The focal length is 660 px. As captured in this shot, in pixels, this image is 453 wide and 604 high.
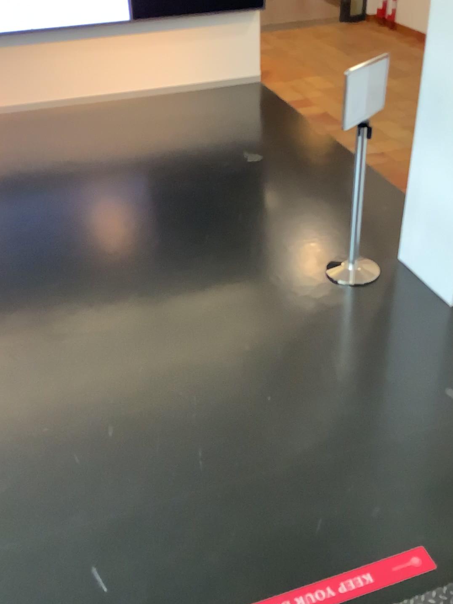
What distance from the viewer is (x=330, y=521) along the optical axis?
2805mm

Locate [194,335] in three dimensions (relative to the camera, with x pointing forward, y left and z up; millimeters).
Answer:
(3887, 186, -194)

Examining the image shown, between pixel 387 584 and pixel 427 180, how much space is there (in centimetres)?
237

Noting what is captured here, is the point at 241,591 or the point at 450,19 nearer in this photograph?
the point at 241,591

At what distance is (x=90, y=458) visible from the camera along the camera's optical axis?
3131 mm

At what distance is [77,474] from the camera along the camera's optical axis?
305cm

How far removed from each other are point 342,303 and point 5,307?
6.92 ft

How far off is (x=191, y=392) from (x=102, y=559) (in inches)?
39.8

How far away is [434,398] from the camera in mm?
3389

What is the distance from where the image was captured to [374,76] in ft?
12.9

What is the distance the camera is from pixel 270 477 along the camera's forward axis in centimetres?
301

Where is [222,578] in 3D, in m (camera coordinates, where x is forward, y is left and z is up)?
(2.60, 0.01, -1.05)

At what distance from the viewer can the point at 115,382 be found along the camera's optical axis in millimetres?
3562

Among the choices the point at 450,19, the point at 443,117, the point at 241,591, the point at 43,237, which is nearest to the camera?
the point at 241,591

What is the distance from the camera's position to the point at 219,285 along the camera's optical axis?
14.2 feet

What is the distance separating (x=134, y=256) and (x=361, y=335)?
1718mm

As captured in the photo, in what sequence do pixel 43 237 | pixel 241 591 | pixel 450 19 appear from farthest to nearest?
pixel 43 237, pixel 450 19, pixel 241 591

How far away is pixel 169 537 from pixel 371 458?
979mm

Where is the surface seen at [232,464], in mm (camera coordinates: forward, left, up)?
(3075, -27, -739)

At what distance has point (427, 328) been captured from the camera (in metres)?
3.86

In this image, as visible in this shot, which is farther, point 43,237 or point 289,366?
point 43,237

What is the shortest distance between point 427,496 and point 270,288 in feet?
5.74

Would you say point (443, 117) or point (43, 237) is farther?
point (43, 237)
